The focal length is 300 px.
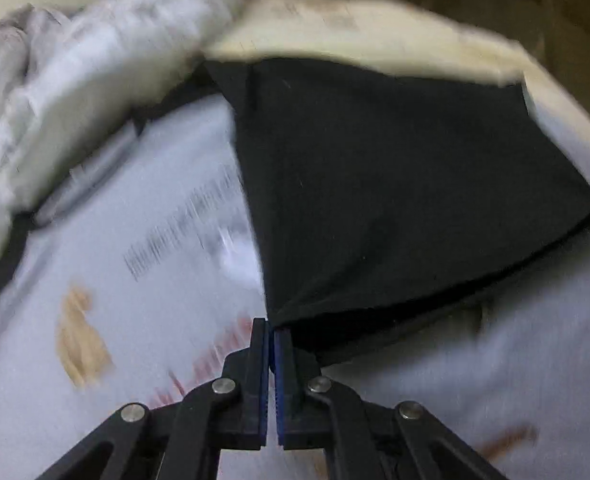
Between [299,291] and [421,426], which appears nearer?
[421,426]

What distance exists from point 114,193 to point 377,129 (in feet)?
0.670

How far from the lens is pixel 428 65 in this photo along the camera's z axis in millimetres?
233

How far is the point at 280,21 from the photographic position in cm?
37.9

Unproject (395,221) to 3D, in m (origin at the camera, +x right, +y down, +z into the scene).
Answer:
(0.051, -0.009, 0.144)

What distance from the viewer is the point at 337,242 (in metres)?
0.141

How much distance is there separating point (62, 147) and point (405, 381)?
349mm

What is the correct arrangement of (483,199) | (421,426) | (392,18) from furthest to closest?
(392,18) > (483,199) > (421,426)

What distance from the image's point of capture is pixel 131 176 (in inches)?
8.37

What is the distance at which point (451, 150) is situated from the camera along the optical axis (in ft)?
0.545

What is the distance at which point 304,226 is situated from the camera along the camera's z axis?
149 mm

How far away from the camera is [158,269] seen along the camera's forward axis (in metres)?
0.157

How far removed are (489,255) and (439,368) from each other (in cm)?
6.0

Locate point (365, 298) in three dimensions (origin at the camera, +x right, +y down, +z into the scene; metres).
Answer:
(0.030, 0.024, 0.121)

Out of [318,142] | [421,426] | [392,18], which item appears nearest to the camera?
[421,426]

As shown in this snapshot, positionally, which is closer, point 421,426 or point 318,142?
point 421,426

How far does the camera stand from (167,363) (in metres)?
0.125

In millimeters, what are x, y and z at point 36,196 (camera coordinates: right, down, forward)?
(-274, -48, 225)

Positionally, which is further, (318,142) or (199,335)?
(318,142)

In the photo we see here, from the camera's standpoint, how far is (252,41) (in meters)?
0.336

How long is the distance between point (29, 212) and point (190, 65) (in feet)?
0.875

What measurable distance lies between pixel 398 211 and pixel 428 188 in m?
0.025

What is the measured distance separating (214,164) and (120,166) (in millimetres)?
102
